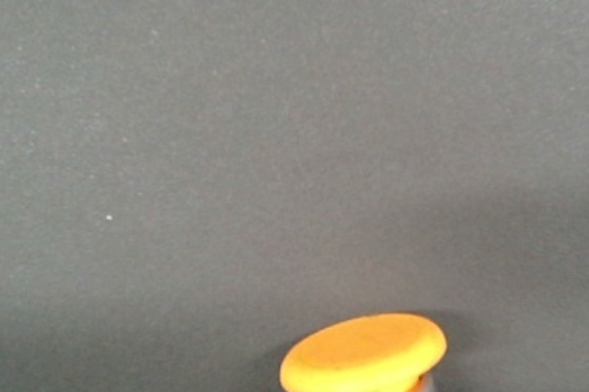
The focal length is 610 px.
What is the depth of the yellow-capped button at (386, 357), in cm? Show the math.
True size ≈ 3.9 cm
Edges: (282, 386), (445, 342)
Size in the image = √((445 - 282)² + (386 - 342)²) = 169 px
Depth = focal length · true size / size in the image = 610 · 3.9 / 169 = 14.1 cm
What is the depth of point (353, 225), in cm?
15.7
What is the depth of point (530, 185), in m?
0.157
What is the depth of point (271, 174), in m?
0.155
